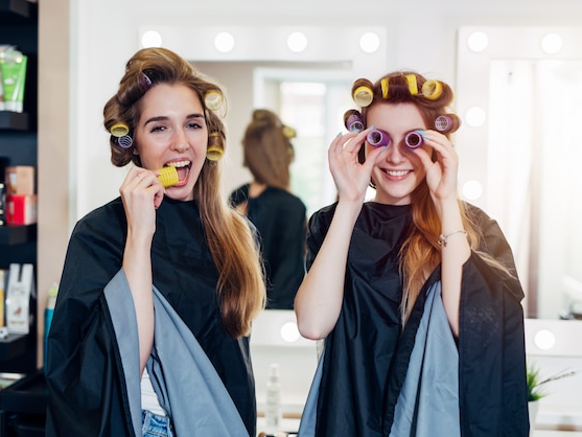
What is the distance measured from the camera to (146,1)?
2147mm

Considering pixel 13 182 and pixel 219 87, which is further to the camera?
pixel 13 182

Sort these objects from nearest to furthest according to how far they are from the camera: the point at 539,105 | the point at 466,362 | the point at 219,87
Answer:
the point at 466,362, the point at 219,87, the point at 539,105

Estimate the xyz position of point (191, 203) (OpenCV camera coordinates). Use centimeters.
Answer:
(-23, -3, 160)

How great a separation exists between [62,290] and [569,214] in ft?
4.77

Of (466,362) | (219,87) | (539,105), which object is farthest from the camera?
(539,105)

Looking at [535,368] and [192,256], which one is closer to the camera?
[192,256]

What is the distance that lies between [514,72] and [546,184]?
0.34 metres

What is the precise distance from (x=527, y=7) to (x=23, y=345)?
1.83 m

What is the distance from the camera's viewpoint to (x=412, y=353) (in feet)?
4.48

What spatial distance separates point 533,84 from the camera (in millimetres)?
2052

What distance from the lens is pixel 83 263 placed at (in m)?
1.40

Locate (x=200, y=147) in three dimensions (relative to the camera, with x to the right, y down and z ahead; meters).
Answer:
(-0.20, -0.15, 1.52)

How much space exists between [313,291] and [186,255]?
12.6 inches

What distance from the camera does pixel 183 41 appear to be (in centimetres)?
212

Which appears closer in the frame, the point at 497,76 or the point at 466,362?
the point at 466,362

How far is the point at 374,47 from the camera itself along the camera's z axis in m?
2.08

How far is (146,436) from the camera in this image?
1.40 metres

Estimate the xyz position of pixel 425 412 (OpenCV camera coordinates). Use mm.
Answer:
(256, 368, 1328)

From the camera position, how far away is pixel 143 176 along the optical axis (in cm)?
141

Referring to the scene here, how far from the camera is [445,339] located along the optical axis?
134 cm

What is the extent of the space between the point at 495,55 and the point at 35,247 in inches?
62.1

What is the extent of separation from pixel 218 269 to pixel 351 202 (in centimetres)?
35
